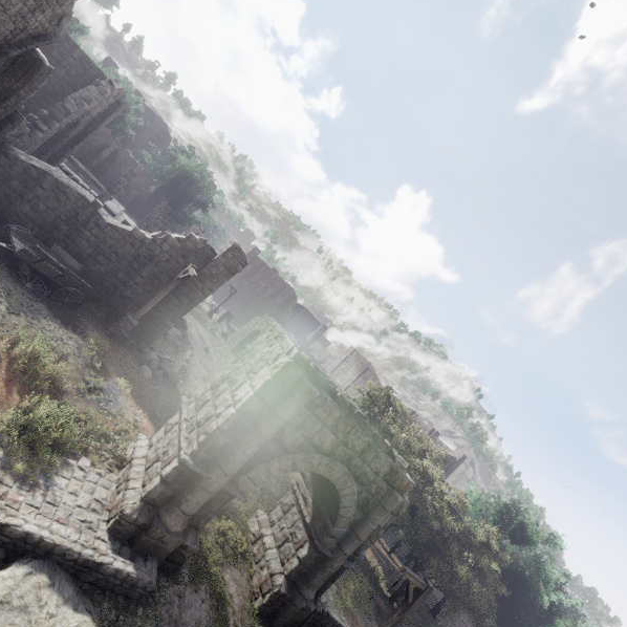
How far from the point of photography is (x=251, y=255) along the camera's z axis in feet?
200

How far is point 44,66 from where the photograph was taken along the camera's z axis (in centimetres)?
1183

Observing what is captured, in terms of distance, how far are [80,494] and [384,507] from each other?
29.3 ft

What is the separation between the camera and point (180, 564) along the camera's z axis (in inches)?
349

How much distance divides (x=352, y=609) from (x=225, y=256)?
18.0 meters

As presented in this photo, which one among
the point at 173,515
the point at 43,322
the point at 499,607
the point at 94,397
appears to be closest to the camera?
the point at 173,515

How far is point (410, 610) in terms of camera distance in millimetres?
10150

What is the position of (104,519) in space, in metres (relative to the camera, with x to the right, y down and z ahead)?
(-4.97, 4.90, 8.09)

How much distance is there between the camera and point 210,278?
17.6 m

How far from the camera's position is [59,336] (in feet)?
38.1

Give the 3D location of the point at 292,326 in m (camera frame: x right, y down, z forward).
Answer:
(-3.92, 2.39, 61.41)

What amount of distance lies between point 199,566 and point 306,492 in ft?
13.5

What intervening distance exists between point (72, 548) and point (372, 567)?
70.3ft

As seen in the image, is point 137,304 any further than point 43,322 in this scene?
Yes

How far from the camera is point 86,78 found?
20666 mm

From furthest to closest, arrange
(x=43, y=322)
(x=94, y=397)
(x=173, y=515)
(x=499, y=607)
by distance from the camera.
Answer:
(x=499, y=607), (x=43, y=322), (x=94, y=397), (x=173, y=515)

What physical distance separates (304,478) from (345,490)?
3.00m

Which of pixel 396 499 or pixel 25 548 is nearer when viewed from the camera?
pixel 25 548

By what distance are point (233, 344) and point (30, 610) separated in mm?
31736

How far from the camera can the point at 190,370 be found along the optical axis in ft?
67.5

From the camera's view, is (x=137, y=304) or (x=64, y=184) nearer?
(x=64, y=184)

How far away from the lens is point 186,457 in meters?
8.23

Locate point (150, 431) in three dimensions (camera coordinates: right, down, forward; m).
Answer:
(-5.80, 4.20, 12.08)
